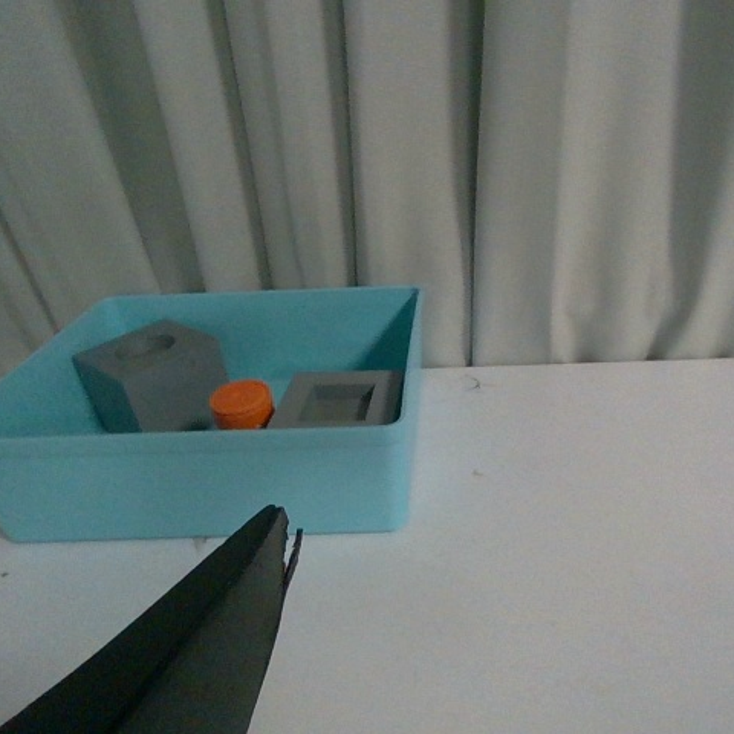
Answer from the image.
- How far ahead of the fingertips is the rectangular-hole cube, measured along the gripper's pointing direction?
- 12.6 inches from the fingertips.
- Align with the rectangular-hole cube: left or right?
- From what I can see, left.
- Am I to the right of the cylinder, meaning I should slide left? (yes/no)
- yes
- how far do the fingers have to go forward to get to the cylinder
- 11.9 inches forward.
